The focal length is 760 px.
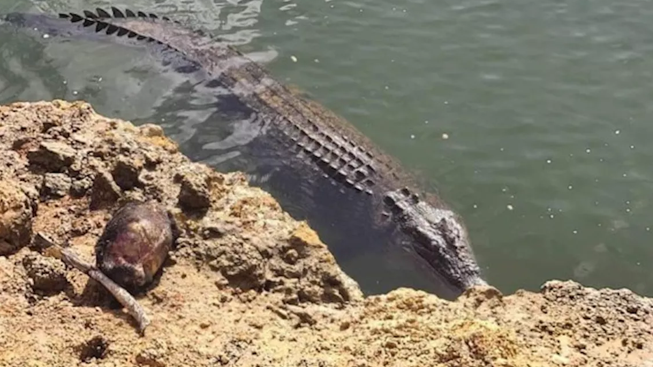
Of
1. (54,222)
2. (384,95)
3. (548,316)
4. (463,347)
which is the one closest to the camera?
(463,347)

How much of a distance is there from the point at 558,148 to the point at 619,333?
3.76 metres

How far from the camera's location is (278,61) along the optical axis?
8859mm

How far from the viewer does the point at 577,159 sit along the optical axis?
289 inches

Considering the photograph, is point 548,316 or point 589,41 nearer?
point 548,316

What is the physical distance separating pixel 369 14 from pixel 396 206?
3470 millimetres

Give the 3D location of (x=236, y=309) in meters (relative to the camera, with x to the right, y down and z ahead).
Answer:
(-0.51, 0.70, 4.26)

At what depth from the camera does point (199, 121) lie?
8018mm

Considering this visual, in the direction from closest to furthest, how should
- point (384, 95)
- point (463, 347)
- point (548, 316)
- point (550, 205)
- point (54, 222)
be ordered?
point (463, 347) < point (548, 316) < point (54, 222) < point (550, 205) < point (384, 95)

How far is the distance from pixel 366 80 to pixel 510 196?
2283 millimetres

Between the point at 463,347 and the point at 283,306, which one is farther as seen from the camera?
the point at 283,306

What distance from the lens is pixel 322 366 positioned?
12.1 ft

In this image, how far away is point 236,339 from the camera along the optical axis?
12.9 feet

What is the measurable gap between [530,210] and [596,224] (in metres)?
0.58

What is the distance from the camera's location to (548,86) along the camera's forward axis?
813 centimetres

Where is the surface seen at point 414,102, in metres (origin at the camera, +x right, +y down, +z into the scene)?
(0.93, -0.86, 8.07)

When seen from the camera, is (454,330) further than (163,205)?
No

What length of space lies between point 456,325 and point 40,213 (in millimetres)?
2783

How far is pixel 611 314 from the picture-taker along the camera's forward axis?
4055 mm

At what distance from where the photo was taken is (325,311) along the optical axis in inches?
171

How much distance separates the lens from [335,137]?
7256 mm

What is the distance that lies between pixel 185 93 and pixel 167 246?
413 cm

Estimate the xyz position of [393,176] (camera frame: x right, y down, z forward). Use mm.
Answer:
(623, -65, 7084)
